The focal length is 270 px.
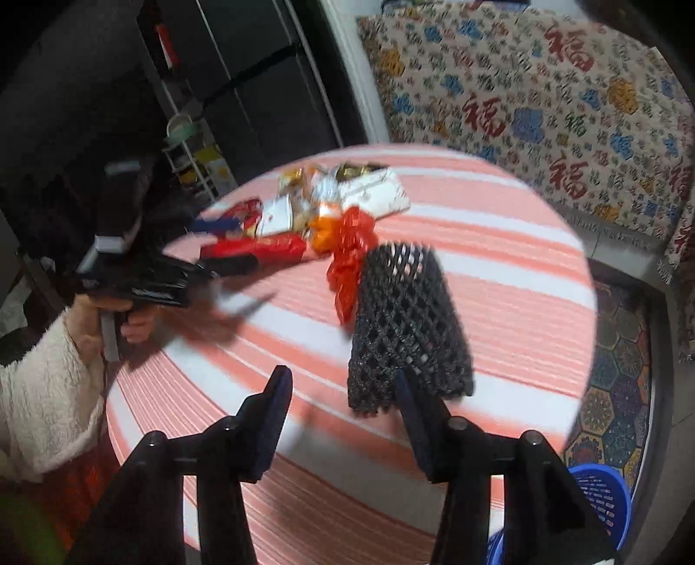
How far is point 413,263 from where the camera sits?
6.80 inches

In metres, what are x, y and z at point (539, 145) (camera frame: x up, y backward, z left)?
(0.386, -0.441, -0.493)

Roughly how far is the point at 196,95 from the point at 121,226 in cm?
143.7

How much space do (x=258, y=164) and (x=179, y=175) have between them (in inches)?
43.96

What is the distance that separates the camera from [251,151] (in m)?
1.078

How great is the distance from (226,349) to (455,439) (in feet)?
0.723

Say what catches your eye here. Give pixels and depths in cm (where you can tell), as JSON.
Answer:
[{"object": "blue plastic basket", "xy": [604, 500]}, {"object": "black foam net sleeve", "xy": [403, 322]}, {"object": "small rack", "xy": [190, 152], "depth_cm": 151.4}]

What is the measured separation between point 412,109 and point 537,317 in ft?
2.274

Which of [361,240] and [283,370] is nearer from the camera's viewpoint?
[283,370]

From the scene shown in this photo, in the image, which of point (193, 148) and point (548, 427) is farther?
point (193, 148)

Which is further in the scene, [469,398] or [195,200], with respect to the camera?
[195,200]

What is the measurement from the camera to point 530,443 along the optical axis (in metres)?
0.061

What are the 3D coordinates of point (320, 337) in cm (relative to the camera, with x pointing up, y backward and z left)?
(-3.0, -21.7, 1.7)

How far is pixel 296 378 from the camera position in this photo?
0.648 ft

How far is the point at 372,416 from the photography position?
0.163 meters

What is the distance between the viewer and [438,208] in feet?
0.947

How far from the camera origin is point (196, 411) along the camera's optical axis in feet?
0.647

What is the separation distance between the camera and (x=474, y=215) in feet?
0.868
